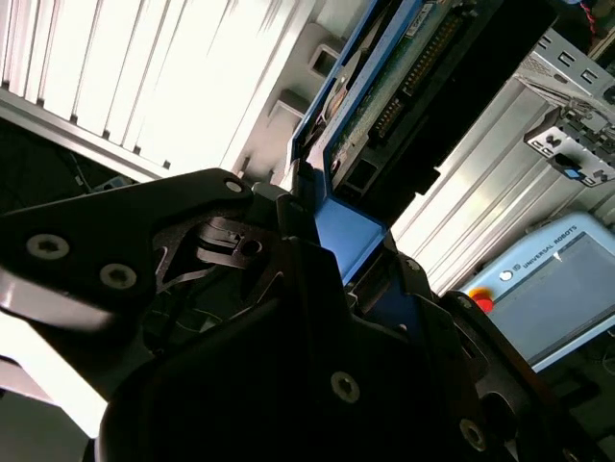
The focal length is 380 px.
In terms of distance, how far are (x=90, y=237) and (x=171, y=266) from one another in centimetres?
2.9

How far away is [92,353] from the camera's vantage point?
6.6cm

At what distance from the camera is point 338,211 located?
126mm

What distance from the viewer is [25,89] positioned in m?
0.441

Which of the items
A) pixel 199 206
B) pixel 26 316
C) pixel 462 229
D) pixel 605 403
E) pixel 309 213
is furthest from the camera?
pixel 605 403

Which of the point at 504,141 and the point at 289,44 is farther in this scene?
the point at 504,141

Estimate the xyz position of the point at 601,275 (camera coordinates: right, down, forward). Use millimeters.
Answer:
(415, 66, 528)

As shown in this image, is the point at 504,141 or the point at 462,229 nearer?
the point at 504,141

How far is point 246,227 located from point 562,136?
324mm

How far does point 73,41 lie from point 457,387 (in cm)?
50.2

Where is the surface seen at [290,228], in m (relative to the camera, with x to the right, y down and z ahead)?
(-0.004, 0.000, 0.105)

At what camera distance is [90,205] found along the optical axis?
0.258 feet

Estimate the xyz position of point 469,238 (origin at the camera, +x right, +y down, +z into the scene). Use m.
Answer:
(0.230, 0.013, 0.533)

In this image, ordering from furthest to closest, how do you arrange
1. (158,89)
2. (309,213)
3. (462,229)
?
1. (462,229)
2. (158,89)
3. (309,213)

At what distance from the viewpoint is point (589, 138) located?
0.323 meters

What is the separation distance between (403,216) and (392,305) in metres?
0.420

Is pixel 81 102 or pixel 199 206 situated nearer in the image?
pixel 199 206

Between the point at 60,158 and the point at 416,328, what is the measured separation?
5.287 feet

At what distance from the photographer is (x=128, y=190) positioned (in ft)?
0.287

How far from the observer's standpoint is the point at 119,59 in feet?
1.384

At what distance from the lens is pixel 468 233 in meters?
0.528

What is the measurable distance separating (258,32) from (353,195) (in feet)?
1.138

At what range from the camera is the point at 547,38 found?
24.6 cm
